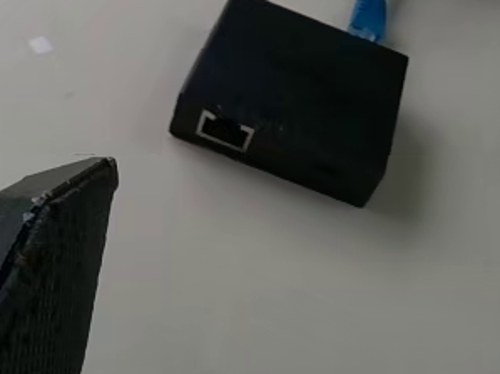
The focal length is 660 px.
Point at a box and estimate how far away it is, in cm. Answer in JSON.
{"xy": [295, 97], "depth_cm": 18.0}
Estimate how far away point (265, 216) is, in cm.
17.3
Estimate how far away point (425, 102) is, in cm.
21.1
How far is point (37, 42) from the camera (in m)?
0.187
